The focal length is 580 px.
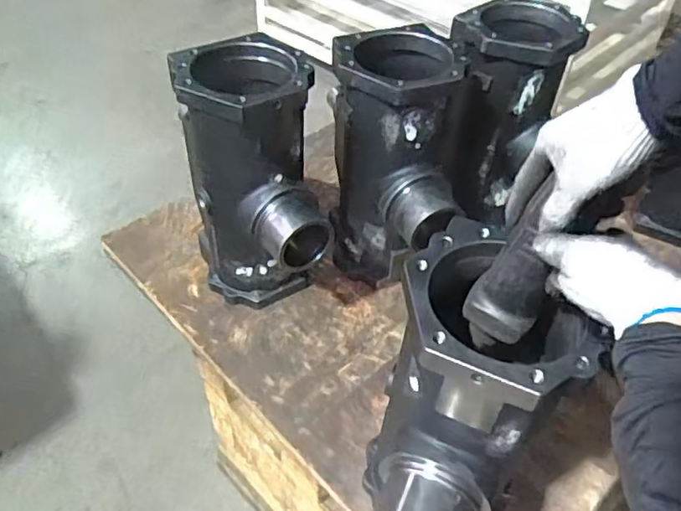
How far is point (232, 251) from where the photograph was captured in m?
0.960

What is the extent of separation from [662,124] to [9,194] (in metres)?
2.194

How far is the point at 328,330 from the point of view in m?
1.003

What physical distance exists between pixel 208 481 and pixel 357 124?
0.870 metres

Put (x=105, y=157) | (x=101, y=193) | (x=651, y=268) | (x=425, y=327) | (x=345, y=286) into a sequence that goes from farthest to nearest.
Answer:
(x=105, y=157) → (x=101, y=193) → (x=345, y=286) → (x=425, y=327) → (x=651, y=268)

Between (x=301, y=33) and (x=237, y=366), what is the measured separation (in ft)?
7.082

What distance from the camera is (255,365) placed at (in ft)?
3.092

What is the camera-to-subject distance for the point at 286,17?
2.760m

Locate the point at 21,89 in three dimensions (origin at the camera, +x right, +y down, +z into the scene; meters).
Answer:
(-1.295, -0.675, 2.355)

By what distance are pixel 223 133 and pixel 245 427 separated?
0.544 metres

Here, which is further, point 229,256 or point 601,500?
point 229,256

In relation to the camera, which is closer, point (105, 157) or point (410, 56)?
point (410, 56)

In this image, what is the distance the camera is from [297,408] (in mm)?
903

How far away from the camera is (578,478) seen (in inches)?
33.08

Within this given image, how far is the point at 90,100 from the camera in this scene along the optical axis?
2483 mm

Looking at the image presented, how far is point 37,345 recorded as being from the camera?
5.077ft

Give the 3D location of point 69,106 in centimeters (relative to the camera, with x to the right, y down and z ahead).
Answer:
(-113.8, -62.3, 243.2)

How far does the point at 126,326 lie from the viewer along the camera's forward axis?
5.309ft

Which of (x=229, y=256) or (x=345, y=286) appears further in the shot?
(x=345, y=286)

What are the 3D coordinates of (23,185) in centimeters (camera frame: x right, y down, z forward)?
(-116.5, -25.7, 212.9)

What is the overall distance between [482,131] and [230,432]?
29.07 inches

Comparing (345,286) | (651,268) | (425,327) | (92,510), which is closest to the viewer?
(651,268)

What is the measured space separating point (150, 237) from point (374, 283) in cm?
45.1
